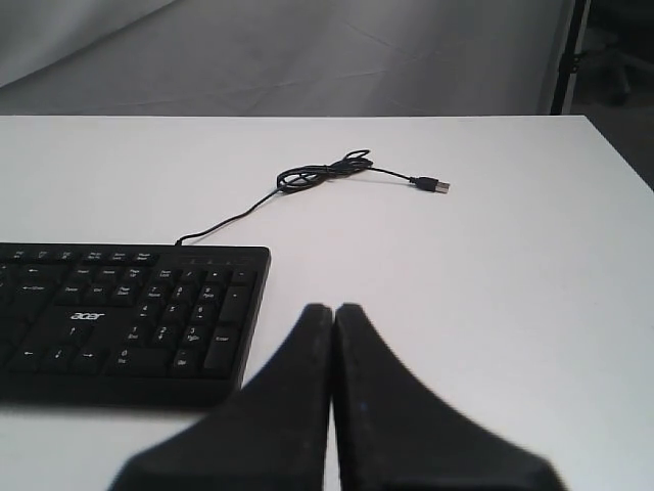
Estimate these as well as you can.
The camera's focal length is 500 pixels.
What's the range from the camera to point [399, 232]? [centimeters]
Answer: 46.3 centimeters.
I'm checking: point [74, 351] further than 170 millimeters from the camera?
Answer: Yes.
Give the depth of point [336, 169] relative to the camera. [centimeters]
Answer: 55.3 centimeters.
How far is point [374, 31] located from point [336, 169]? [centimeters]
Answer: 61.6 centimeters.
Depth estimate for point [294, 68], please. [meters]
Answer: 1.098 meters.
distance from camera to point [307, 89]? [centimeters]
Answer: 111.8 centimeters.
